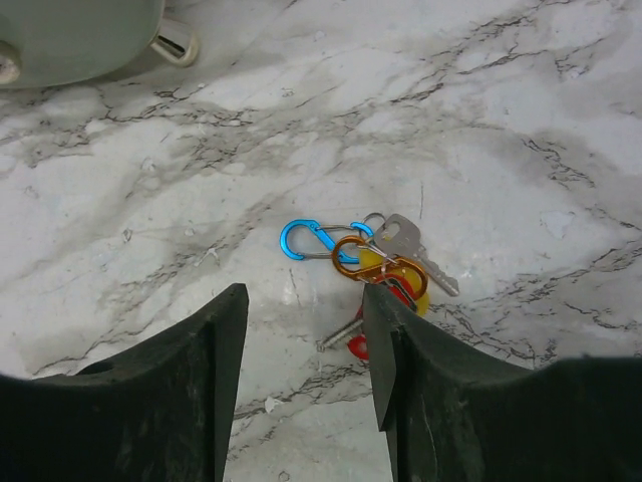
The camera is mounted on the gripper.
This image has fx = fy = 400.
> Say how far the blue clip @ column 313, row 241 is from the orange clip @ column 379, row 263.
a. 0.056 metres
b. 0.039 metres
b
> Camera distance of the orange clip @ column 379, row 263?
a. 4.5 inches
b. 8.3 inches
b
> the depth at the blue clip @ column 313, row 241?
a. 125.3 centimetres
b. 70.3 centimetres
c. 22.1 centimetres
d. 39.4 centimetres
c
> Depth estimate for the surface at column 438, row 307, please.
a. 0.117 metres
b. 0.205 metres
b
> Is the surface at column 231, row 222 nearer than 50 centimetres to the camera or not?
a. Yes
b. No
a
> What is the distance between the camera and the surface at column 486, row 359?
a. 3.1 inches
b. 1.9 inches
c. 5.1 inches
a
